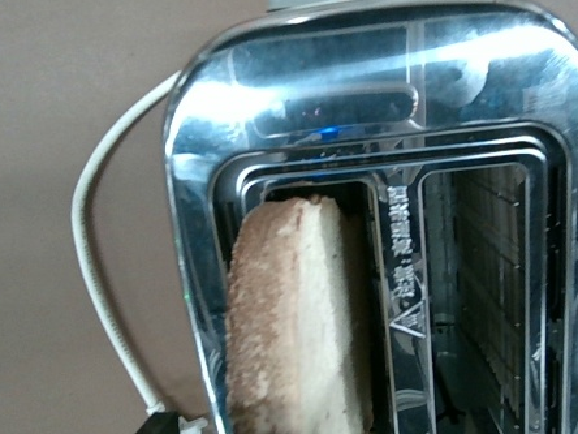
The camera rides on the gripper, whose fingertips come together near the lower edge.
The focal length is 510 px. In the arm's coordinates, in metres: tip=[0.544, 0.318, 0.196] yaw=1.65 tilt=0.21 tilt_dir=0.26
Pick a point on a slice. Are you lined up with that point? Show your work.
Slice: at (296, 343)
Going straight down, the gripper lands at: (325, 423)
Offset right in the image ~ -0.006 m
Offset up in the image ~ 0.038 m
Image right, in the arm's axes = (cos(yaw), sin(yaw)) = (cos(1.65), sin(1.65)) = (-0.079, 0.997)
Image up, in the arm's axes = (-sin(yaw), cos(yaw)) = (-0.997, -0.079)
Move = offset right * image right + offset up * image up = -0.006 * (-0.079, 0.997) + 0.038 * (-0.997, -0.079) = (-0.037, -0.009) m
New position = tip + move = (0.544, 0.318) + (-0.037, -0.009) = (0.507, 0.309) m
Distance to move = sqrt((-0.037)**2 + (-0.009)**2) = 0.038 m
Lined up (within 0.02 m)? 0.038 >= 0.02, so no
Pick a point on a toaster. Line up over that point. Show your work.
Toaster: at (444, 112)
Going straight down, the gripper lands at: (325, 423)
Offset right in the image ~ 0.041 m
Offset up in the image ~ 0.096 m
Image right, in the arm's axes = (cos(yaw), sin(yaw)) = (cos(1.65), sin(1.65)) = (-0.079, 0.997)
Image up, in the arm's axes = (-sin(yaw), cos(yaw)) = (-0.997, -0.079)
Move = offset right * image right + offset up * image up = 0.041 * (-0.079, 0.997) + 0.096 * (-0.997, -0.079) = (-0.099, 0.033) m
New position = tip + move = (0.544, 0.318) + (-0.099, 0.033) = (0.445, 0.351) m
Distance to move = sqrt((-0.099)**2 + 0.033**2) = 0.104 m
Lined up to begin with (within 0.02 m)? 0.104 >= 0.02, so no
